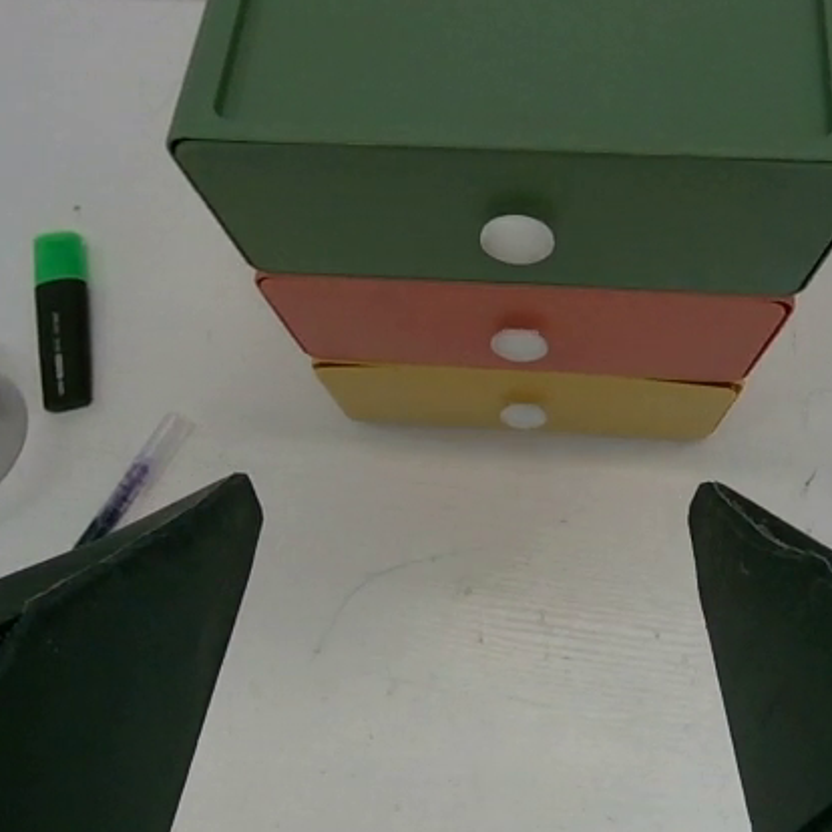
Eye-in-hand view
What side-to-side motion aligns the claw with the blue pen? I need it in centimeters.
Left: 18.1cm
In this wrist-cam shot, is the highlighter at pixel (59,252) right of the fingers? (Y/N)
N
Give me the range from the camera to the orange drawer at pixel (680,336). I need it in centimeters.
29.1cm
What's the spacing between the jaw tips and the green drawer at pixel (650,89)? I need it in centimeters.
12.5cm
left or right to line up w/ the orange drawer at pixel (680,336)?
Right
